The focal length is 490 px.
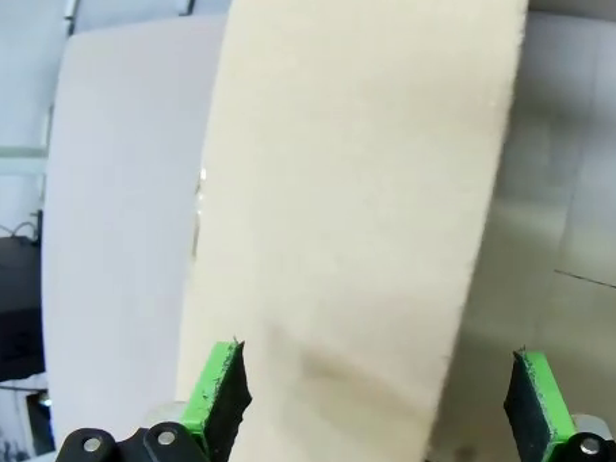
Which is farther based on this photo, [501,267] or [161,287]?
[161,287]

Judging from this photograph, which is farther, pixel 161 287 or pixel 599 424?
pixel 161 287

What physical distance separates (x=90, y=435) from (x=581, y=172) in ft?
0.698

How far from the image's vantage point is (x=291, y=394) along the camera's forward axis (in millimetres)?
150

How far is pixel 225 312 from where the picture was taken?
173mm

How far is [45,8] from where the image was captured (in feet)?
7.392

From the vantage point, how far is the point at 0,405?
2.830 meters

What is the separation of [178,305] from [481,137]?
0.309 metres

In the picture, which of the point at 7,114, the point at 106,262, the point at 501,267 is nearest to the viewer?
the point at 501,267

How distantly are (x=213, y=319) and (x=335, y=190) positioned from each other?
76 mm

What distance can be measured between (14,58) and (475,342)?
314.1 cm

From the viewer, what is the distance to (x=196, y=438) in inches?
3.92

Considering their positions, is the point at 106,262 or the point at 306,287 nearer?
the point at 306,287

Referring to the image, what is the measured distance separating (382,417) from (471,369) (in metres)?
0.125

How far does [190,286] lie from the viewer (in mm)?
189

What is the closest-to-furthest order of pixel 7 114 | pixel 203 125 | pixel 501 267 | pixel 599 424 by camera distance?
pixel 599 424 → pixel 501 267 → pixel 203 125 → pixel 7 114

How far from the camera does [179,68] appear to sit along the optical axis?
0.358m

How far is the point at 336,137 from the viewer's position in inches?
5.24

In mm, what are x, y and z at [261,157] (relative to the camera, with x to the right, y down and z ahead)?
(-15, -23, 156)

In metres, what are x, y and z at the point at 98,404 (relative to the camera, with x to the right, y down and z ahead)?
(-0.224, 0.179, 0.463)

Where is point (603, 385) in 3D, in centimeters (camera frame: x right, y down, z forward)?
(13.6, 7.2, 19.1)

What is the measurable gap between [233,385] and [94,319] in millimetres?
378

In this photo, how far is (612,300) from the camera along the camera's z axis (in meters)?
0.189
